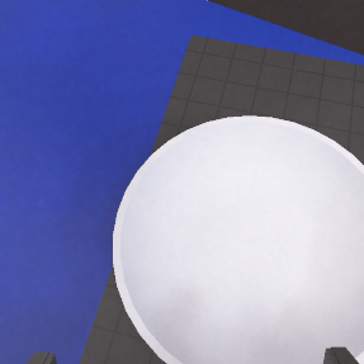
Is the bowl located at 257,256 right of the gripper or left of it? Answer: Right.
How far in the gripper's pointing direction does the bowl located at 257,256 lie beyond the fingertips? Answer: ~2.1 inches.
